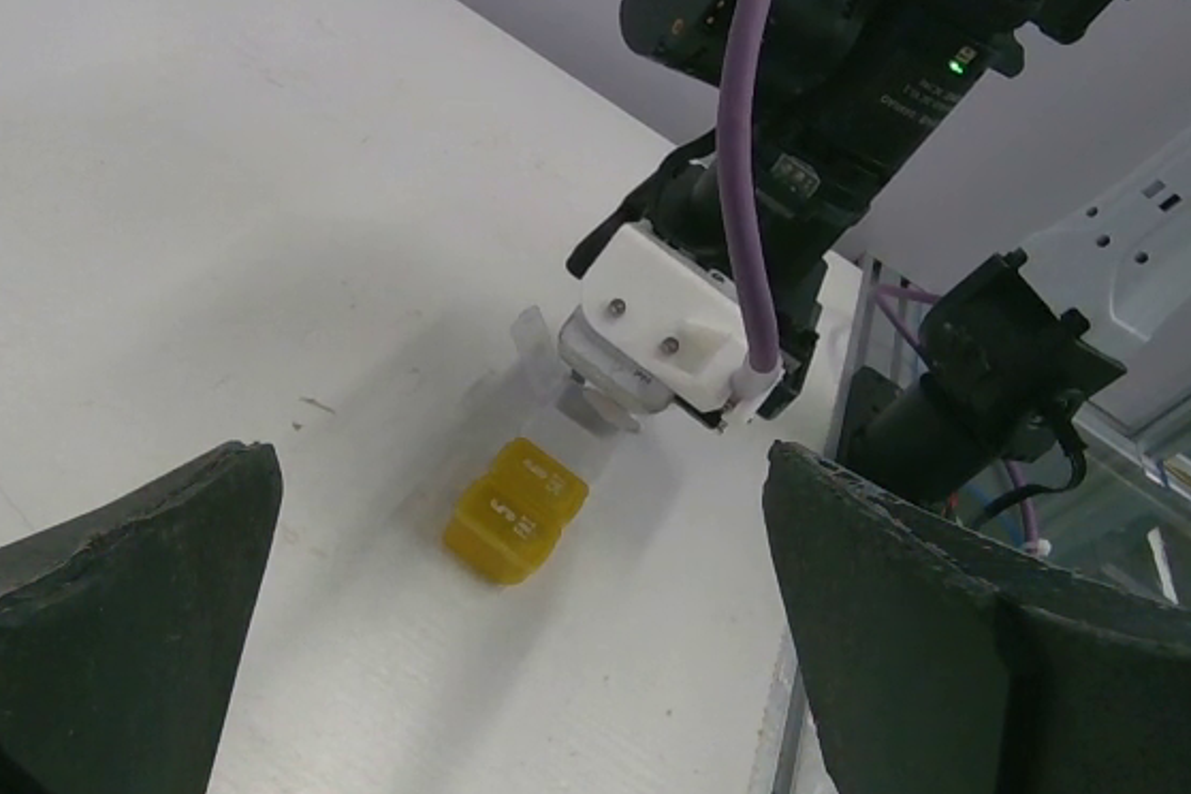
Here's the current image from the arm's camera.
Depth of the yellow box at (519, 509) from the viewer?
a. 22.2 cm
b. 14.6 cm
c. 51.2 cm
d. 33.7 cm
d

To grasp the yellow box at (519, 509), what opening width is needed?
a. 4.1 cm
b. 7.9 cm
a

